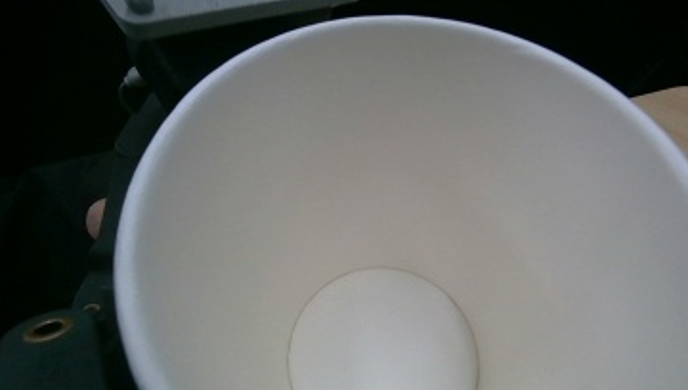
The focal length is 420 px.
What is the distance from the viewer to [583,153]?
2.86 inches

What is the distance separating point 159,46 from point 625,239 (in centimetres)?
11.3

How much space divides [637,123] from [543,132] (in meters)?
0.02

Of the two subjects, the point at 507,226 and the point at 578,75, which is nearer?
the point at 578,75

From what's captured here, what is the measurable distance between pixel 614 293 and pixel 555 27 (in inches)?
47.08

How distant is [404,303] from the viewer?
0.12 meters

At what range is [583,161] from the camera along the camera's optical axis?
0.07 meters

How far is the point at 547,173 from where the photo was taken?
7.9cm

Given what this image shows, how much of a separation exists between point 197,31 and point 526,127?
3.41 inches

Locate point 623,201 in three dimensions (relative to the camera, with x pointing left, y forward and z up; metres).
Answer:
(-0.048, 0.068, -0.001)

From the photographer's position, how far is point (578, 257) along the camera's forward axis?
3.08 inches

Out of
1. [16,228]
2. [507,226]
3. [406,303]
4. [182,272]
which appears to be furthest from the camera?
[16,228]

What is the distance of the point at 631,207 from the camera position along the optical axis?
0.221 ft

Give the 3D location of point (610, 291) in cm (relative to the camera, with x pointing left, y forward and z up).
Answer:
(-4.8, 7.1, -1.7)

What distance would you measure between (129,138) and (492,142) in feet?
0.38

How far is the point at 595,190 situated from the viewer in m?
0.07

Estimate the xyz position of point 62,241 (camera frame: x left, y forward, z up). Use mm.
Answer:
(168, 255, -28)

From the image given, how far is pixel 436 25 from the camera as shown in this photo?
7.9 cm

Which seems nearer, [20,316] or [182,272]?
[182,272]

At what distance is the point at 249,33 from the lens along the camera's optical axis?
0.393 ft

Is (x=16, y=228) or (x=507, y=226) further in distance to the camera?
(x=16, y=228)

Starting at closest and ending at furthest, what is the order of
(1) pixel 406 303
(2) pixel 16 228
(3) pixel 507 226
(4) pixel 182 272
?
(4) pixel 182 272 < (3) pixel 507 226 < (1) pixel 406 303 < (2) pixel 16 228
